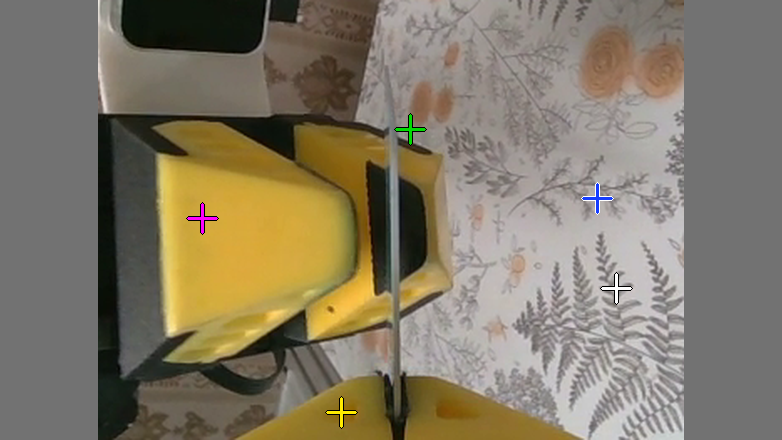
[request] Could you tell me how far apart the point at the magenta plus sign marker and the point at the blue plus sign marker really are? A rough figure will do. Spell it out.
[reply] two hundred sixty-six millimetres
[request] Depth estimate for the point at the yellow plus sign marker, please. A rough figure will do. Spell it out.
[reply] eighty-two millimetres
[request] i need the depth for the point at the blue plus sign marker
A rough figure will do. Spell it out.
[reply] three hundred forty-five millimetres
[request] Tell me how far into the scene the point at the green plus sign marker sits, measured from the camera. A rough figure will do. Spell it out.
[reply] five hundred fifty-six millimetres
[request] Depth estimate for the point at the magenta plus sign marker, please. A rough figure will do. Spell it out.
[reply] one hundred twenty-one millimetres
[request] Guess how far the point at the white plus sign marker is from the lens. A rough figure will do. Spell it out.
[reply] three hundred twenty-seven millimetres
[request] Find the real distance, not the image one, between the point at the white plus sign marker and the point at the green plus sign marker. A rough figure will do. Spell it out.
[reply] two hundred seventy-two millimetres
